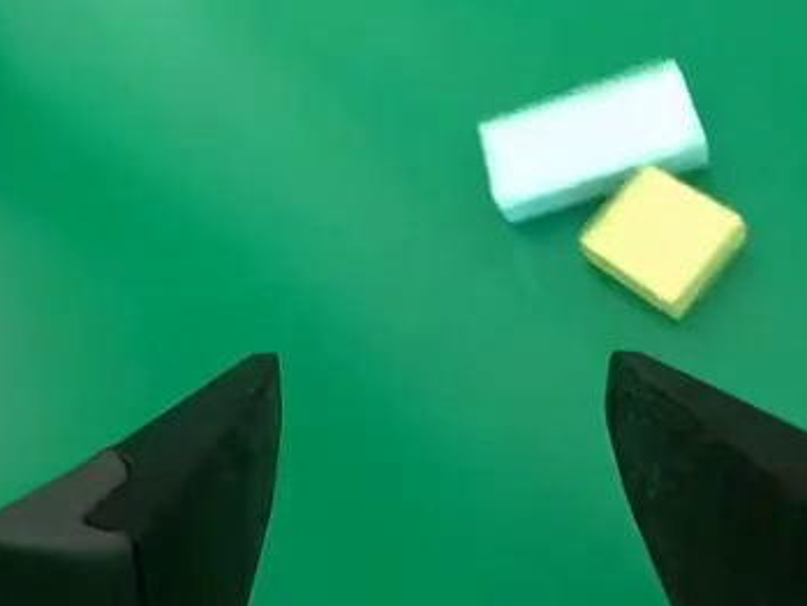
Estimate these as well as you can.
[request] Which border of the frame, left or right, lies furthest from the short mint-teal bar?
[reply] Left
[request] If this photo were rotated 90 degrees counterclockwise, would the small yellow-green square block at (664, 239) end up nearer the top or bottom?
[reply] Top
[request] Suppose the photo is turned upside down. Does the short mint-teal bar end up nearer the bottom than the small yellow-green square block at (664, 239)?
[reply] Yes
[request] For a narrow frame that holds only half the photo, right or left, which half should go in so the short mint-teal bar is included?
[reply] Right
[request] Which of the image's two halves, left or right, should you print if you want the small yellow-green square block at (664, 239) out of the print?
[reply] Left
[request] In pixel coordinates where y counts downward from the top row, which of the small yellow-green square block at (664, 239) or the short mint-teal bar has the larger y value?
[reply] The small yellow-green square block
